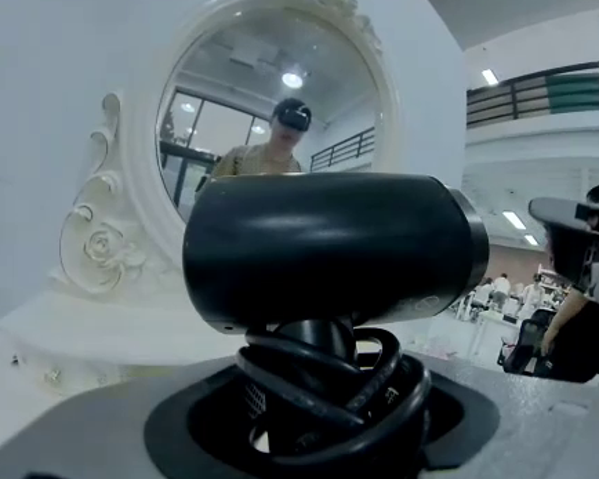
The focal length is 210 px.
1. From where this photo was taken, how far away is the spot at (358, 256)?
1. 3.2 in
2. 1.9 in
1
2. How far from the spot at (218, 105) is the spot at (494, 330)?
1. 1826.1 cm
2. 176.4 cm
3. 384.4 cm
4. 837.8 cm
3
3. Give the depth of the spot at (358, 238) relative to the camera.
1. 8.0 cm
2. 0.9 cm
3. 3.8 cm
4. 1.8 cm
1
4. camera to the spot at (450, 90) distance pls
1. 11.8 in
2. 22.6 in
2
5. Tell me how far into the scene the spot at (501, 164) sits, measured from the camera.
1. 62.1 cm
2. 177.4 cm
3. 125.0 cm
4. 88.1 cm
2
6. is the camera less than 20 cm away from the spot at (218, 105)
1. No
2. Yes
1
